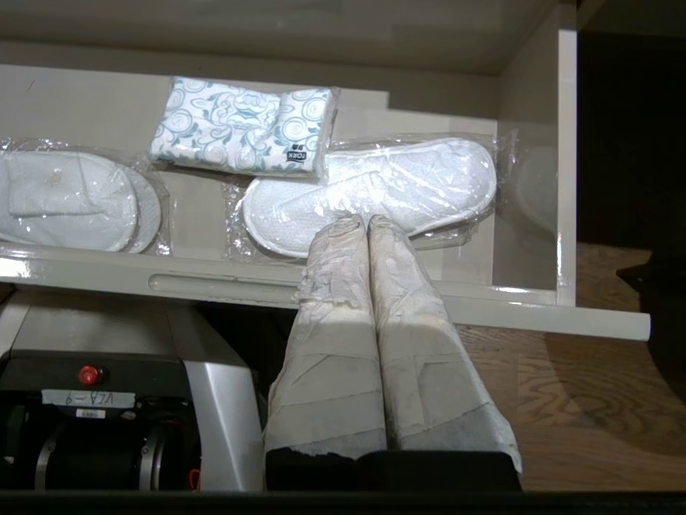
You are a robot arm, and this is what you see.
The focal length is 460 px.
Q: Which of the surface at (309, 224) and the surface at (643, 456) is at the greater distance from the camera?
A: I'd go with the surface at (643, 456).
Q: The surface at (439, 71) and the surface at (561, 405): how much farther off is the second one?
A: The surface at (561, 405) sits 0.332 m further back.
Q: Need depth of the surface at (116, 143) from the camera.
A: Maybe 0.530 m.
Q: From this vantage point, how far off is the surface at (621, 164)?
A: Roughly 0.976 m.
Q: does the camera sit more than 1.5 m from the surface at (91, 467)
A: nope
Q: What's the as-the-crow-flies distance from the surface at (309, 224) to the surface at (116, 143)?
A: Just about 0.255 m.
